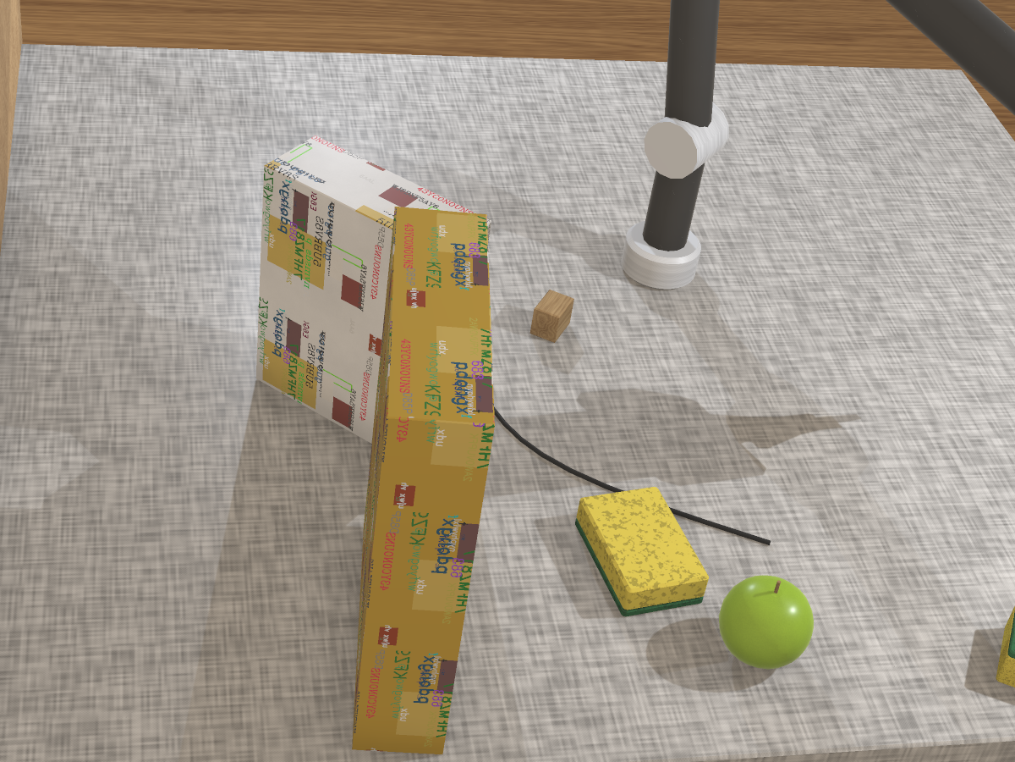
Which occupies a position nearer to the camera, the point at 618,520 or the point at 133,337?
the point at 618,520

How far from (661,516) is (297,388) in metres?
0.302

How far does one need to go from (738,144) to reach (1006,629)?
66.8 cm

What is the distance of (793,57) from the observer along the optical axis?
3.362 m

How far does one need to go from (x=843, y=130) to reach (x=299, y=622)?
2.958 ft

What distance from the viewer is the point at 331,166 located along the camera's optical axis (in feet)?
3.949

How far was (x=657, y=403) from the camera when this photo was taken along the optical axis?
4.462ft

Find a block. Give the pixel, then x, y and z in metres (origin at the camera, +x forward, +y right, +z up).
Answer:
(551,316), at (1.389, 0.037, 0.054)

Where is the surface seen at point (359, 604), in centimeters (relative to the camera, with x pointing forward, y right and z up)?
(113.7, -10.1, -15.3)

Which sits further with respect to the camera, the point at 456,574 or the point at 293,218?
the point at 293,218

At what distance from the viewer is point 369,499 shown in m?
1.104

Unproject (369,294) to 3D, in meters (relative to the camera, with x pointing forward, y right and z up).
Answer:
(1.198, -0.100, 0.062)

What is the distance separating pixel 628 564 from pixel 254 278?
1.471 ft

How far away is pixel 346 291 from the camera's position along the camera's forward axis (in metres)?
1.210

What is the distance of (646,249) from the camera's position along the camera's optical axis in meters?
1.469

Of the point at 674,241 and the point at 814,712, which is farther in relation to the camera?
the point at 674,241

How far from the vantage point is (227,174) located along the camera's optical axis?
60.65 inches

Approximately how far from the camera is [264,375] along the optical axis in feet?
4.304
